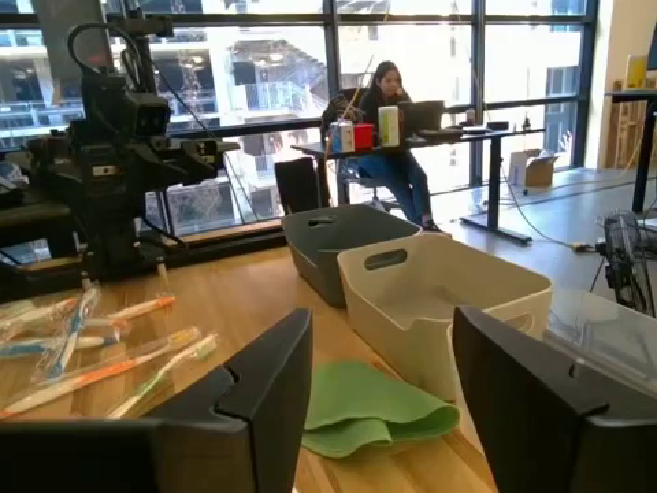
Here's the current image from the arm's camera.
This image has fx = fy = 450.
Can you tell how far the table @ (424,141) is from the camera? 8.4 ft.
What distance separates the surface at (211,197) from the camera? 12.4 ft.
quick q: the surface at (304,47) farther from cam than the surface at (297,358)? Reply YES or NO. YES.
